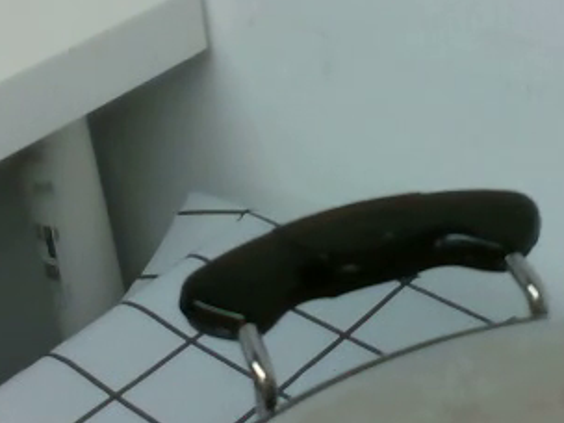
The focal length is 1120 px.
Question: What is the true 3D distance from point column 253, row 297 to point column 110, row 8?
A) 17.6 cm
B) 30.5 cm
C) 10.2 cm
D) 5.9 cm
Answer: B

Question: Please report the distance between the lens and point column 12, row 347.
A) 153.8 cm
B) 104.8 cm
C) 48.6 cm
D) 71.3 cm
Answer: D

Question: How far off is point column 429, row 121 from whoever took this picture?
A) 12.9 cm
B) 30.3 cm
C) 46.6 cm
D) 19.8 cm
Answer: C

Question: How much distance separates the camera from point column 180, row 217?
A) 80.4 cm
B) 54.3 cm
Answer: B

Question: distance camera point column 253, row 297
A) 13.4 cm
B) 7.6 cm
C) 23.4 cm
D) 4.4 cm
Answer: C

